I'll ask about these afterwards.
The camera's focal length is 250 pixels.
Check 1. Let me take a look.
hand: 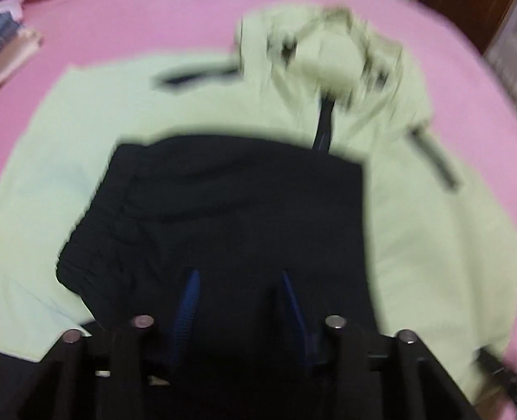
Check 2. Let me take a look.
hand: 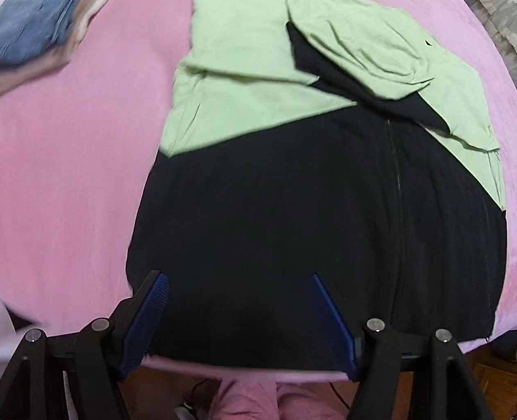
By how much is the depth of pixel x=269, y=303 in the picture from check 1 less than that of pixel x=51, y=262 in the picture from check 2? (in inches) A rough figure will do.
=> 4 in
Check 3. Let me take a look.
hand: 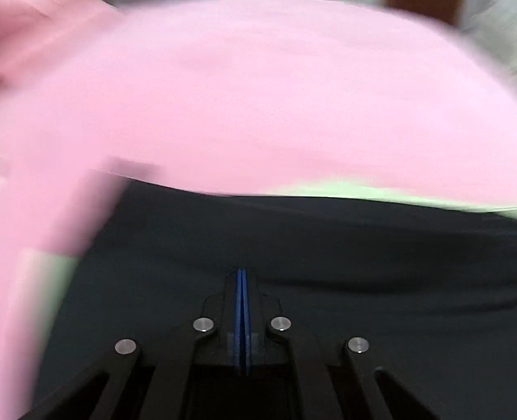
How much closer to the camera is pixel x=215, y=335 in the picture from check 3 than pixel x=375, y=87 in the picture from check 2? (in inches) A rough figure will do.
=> 9 in
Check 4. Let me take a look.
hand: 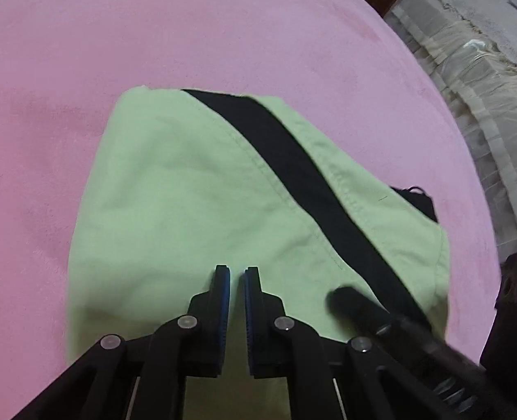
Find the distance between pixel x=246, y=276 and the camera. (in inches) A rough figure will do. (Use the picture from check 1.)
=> around 6 in
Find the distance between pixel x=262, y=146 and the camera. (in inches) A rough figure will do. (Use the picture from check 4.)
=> around 7 in
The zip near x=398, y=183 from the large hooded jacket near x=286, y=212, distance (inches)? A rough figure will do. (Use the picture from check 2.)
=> around 6 in
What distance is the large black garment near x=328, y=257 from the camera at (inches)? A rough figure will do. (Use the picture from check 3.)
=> around 5 in
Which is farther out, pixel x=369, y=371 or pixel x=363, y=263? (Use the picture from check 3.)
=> pixel x=363, y=263
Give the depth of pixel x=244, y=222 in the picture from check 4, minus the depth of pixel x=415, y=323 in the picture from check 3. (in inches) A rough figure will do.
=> 2 in
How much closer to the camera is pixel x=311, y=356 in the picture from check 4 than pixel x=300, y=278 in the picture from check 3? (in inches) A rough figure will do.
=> 2 in
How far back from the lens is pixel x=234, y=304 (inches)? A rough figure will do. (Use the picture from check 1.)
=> around 5 in
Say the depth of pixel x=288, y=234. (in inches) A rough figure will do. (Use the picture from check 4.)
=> around 6 in
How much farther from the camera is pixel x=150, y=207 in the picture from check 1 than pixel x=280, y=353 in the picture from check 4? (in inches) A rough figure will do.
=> 3 in
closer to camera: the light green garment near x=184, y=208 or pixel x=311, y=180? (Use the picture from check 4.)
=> the light green garment near x=184, y=208
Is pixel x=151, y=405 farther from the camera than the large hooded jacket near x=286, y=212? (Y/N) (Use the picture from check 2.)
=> Y
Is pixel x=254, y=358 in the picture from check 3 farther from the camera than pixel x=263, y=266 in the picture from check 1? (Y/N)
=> N
